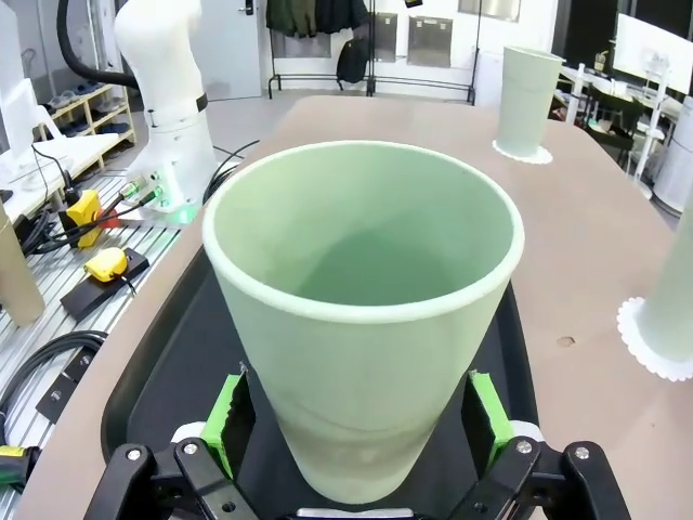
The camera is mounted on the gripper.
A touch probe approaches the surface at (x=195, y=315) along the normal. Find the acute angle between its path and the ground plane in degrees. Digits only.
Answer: 89
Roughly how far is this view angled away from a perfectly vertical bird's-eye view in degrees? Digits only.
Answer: 51
